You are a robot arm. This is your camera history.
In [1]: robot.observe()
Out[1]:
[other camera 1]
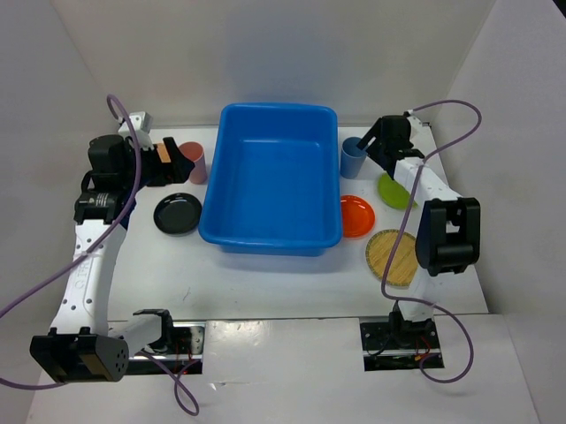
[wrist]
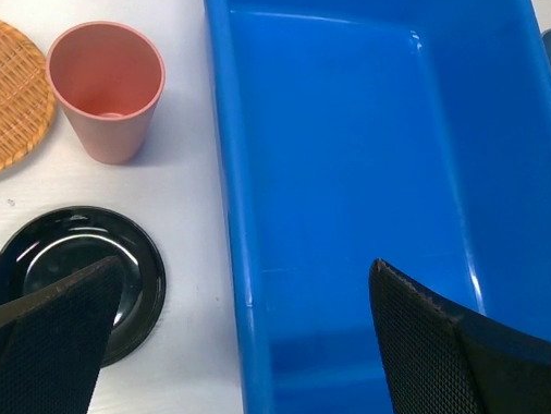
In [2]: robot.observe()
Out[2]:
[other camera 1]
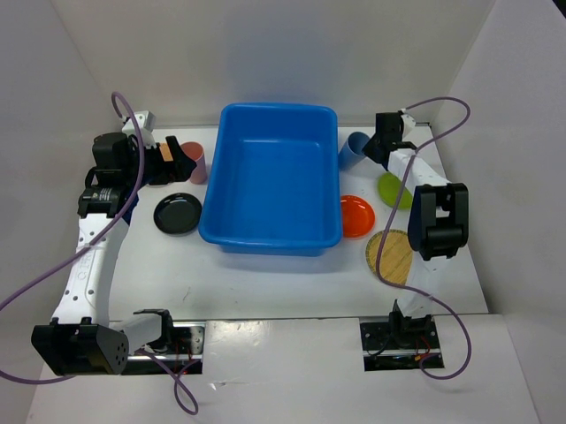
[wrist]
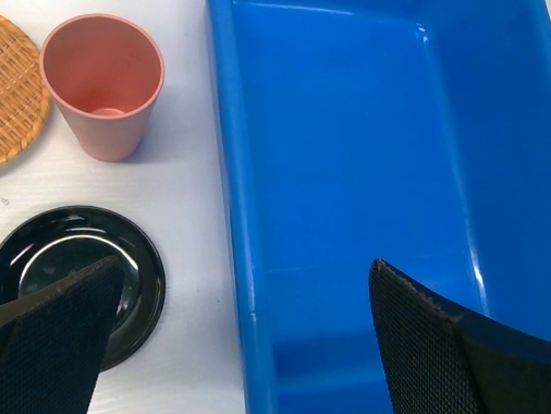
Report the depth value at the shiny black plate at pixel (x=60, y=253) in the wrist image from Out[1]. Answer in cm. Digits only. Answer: 38.6
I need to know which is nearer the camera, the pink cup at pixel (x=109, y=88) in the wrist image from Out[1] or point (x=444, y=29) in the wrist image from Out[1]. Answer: pink cup at pixel (x=109, y=88) in the wrist image from Out[1]
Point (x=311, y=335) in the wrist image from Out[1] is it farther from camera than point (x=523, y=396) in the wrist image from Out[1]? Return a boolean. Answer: True
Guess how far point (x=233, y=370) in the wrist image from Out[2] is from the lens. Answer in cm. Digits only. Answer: 40.5
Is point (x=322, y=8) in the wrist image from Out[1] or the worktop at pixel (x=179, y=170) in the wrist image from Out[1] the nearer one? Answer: worktop at pixel (x=179, y=170) in the wrist image from Out[1]
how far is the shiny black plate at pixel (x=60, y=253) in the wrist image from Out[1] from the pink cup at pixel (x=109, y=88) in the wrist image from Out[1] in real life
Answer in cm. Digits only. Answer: 16.2
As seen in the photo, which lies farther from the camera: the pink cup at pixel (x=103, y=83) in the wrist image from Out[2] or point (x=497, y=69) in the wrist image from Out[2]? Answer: point (x=497, y=69) in the wrist image from Out[2]
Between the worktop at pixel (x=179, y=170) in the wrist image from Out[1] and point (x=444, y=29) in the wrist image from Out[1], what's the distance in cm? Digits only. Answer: 39.8
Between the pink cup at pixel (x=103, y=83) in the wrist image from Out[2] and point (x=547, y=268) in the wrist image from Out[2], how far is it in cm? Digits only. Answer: 48.7
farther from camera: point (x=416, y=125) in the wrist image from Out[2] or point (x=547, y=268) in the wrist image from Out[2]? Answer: point (x=416, y=125) in the wrist image from Out[2]
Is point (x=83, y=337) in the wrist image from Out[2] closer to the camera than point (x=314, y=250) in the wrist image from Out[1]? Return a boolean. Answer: True
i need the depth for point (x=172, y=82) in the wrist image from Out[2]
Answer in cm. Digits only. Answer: 46.0
